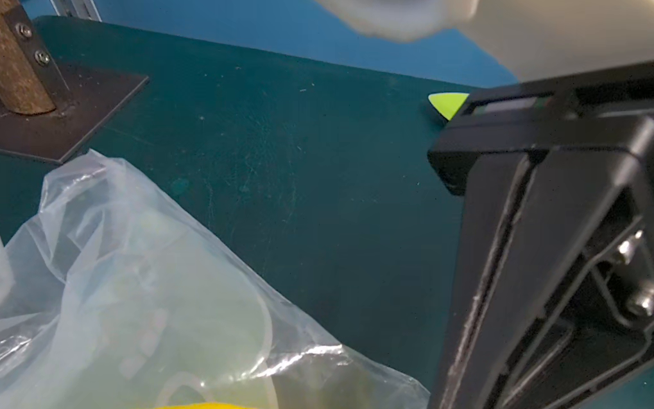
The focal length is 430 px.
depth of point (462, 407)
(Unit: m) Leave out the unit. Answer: 0.090
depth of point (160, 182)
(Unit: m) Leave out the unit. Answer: 0.390
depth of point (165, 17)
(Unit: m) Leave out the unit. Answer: 0.608
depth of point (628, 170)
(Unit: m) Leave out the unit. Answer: 0.080
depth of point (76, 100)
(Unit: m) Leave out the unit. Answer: 0.471
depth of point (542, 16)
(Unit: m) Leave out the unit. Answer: 0.095
